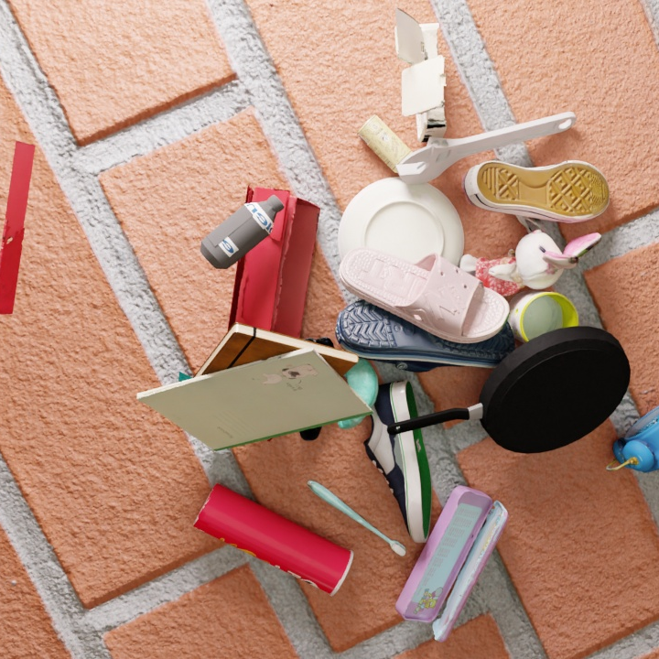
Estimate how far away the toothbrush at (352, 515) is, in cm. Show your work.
Edges: (307, 481), (405, 554)
Physical span across the line of sight: about 17.9 cm
Span in the image = sqrt((405 - 307)^2 + (554 - 481)^2) = 122 px
Focal length: about 840 px
Distance = focal length * physical span / span in the image = 840 * 17.9 / 122 = 123.2 cm
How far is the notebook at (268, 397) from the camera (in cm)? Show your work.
Edges: (138, 394), (370, 412)
Physical span across the line of sight: about 30.5 cm
Span in the image = sqrt((370 - 138)^2 + (412 - 394)^2) = 233 px
Distance = focal length * physical span / span in the image = 840 * 30.5 / 233 = 110.0 cm
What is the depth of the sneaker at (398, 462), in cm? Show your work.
Edges: (383, 383), (417, 543)
Physical span across the line of sight: about 23.4 cm
Span in the image = sqrt((417 - 383)^2 + (543 - 383)^2) = 164 px
Distance = focal length * physical span / span in the image = 840 * 23.4 / 164 = 119.9 cm
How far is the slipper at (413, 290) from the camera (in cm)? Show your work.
Edges: (349, 252), (502, 328)
Physical span across the line of sight: about 22.8 cm
Span in the image = sqrt((502 - 349)^2 + (328 - 252)^2) = 171 px
Distance = focal length * physical span / span in the image = 840 * 22.8 / 171 = 112.0 cm
